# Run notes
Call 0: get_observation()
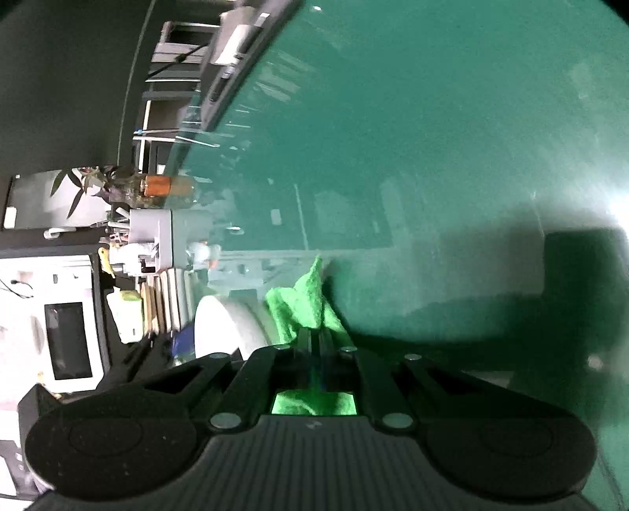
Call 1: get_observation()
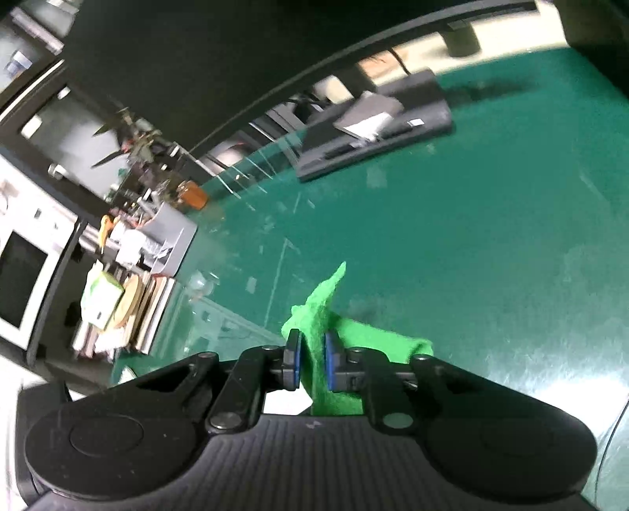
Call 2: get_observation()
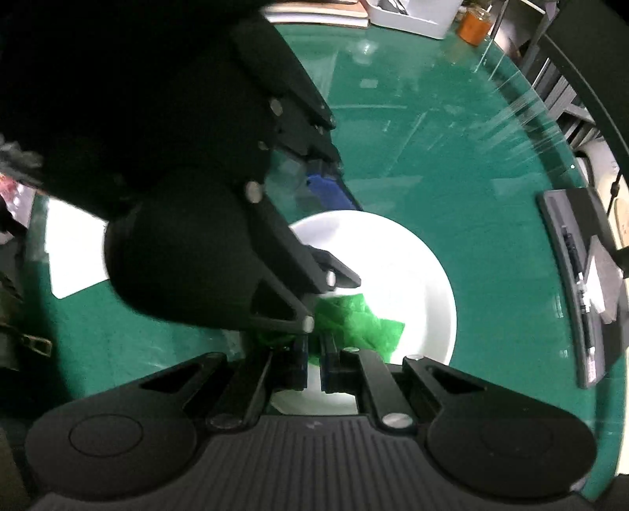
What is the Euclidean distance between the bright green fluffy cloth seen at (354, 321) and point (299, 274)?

Approximately 5.9 cm.

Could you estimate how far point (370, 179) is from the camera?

Approximately 22.0 cm.

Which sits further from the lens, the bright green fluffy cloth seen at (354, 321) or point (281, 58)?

The bright green fluffy cloth seen at (354, 321).

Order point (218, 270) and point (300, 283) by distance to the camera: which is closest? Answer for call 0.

Point (300, 283).

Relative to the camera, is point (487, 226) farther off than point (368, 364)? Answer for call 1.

Yes.

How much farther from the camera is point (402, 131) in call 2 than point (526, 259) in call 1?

6.3 cm.

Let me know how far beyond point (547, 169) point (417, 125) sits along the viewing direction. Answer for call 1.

Approximately 10.7 cm.

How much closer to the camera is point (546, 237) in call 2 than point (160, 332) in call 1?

22.7 cm.

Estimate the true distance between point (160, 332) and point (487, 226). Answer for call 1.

Approximately 50.7 cm.

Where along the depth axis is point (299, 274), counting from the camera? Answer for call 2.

Approximately 11.5 cm.

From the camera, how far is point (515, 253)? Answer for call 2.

Approximately 22.2 cm.

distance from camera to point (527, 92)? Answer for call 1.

Approximately 23.5 cm.

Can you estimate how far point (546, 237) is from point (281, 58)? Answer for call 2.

Approximately 29.7 cm.

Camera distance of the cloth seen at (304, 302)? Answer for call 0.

Approximately 15.9 cm.

